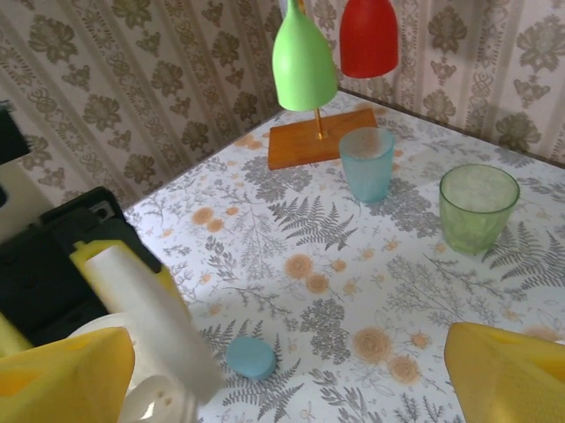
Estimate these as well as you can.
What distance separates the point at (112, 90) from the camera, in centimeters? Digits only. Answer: 63.8
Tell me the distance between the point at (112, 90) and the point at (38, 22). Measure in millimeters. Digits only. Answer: 141
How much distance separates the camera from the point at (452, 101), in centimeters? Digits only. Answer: 60.8
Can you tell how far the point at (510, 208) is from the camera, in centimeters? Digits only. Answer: 37.0
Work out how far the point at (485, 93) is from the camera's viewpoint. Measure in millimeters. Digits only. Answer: 551
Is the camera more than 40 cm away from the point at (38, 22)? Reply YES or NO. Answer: YES
